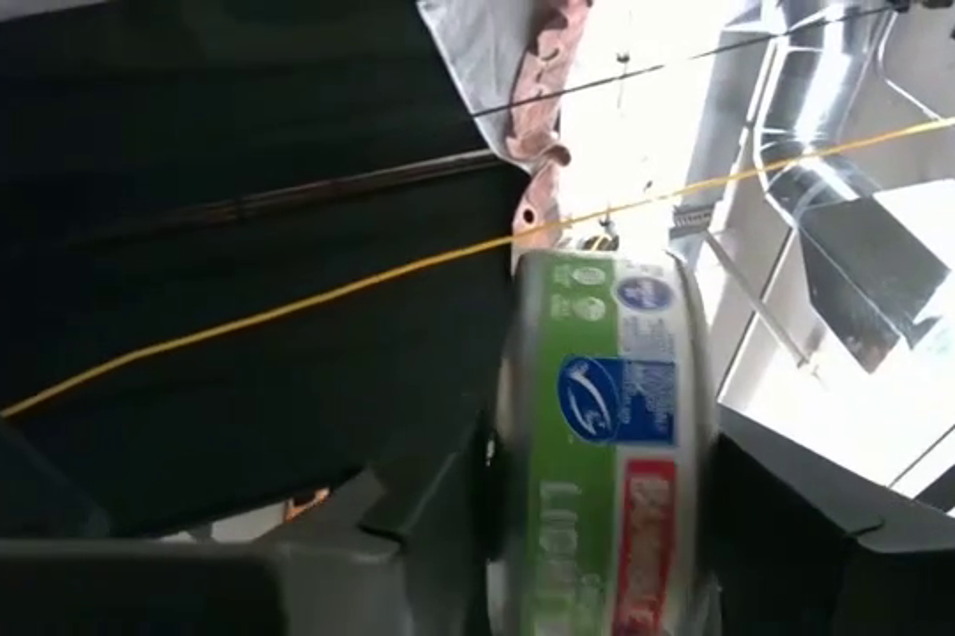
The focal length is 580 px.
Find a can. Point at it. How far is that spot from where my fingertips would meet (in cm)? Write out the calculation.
Where the fingertips would meet: at (575, 424), depth ≈ 11.0 cm
Can: at (607, 426), depth ≈ 8.2 cm
Forward = object depth − fingertip depth = 8.2 − 11.0 = -2.8 cm
Right of the fingertips ≈ 0.2 cm
Down from the fingertips ≈ -0.4 cm
Distance = √(forward² + right² + down²) = √((-2.8)² + 0.2² + (-0.4)²) = 2.8 cm
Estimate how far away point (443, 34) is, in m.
1.04
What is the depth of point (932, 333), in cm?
173.8
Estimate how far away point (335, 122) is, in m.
1.25
